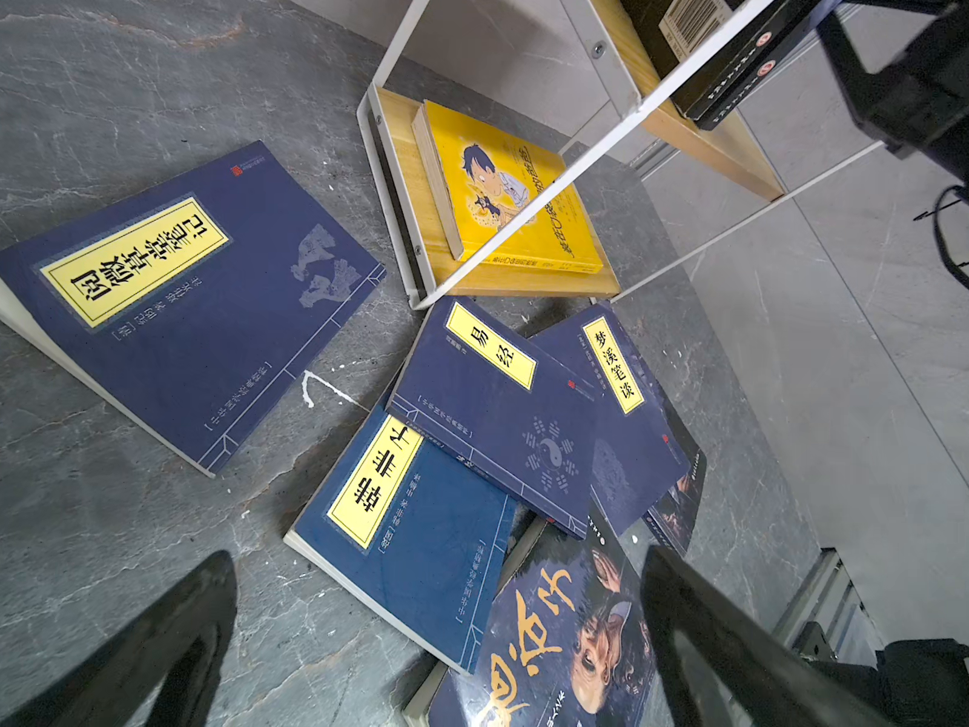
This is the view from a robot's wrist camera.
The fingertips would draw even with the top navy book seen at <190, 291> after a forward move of 16 centimeters.
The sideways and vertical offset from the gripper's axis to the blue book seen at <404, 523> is 2 centimeters to the left and 12 centimeters down.
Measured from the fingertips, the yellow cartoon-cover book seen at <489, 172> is 37 centimeters away.
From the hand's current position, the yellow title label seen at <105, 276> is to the left.
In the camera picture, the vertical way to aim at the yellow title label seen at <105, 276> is up.
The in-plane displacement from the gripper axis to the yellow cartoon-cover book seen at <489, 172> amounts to 5 centimeters to the right and 5 centimeters up.
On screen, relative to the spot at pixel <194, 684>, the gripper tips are higher.
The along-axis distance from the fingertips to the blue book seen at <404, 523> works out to 12 centimeters.
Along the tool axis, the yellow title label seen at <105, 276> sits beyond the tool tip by 14 centimeters.
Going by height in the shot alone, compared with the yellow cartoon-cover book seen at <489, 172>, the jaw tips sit lower.
